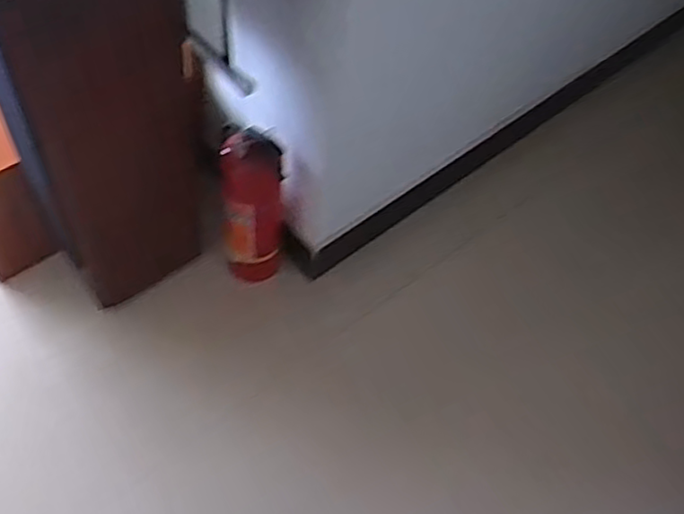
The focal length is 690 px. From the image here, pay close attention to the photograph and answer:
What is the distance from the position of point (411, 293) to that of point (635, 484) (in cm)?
56.7

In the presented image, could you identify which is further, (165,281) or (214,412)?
(214,412)

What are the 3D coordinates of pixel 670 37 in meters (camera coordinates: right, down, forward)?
(0.386, -0.267, 0.865)

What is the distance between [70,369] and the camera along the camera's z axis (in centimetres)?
181.4

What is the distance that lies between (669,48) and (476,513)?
128.2cm

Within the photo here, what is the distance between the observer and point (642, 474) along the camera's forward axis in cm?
143.7

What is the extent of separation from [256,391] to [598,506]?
846 millimetres

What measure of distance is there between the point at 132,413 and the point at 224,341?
0.336m

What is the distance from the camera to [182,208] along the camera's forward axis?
1.464 meters

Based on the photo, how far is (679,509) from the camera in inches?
54.74

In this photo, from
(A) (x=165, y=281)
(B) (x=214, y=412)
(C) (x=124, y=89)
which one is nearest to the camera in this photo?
(C) (x=124, y=89)

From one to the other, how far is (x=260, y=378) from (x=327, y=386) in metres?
0.179

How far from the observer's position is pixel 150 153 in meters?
1.242

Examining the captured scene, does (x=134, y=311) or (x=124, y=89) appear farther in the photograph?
(x=134, y=311)

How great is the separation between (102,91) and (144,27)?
0.128 m

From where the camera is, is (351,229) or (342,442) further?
(342,442)

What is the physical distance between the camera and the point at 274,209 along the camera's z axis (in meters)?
1.475

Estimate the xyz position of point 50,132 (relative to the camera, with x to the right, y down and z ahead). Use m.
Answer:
(-0.481, -0.204, 1.058)

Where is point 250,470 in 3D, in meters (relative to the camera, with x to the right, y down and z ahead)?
(-0.266, 0.584, 1.925)

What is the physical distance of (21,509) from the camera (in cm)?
185.3

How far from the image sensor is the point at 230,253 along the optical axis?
1.553 metres

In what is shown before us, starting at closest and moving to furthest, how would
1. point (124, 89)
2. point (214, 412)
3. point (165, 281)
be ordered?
1. point (124, 89)
2. point (165, 281)
3. point (214, 412)

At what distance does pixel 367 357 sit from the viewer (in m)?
1.810
